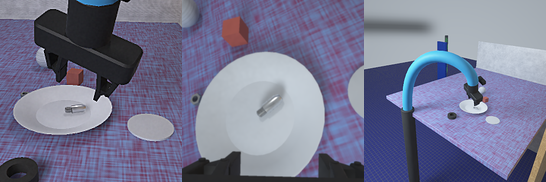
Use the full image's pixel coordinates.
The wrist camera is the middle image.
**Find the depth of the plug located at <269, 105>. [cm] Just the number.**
26.0

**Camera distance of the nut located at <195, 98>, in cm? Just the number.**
33.2

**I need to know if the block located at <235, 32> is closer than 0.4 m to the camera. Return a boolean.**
True

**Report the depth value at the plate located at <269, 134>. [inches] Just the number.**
10.4

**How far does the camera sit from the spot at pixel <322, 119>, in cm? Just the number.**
22.7

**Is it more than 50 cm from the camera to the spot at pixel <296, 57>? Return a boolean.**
False

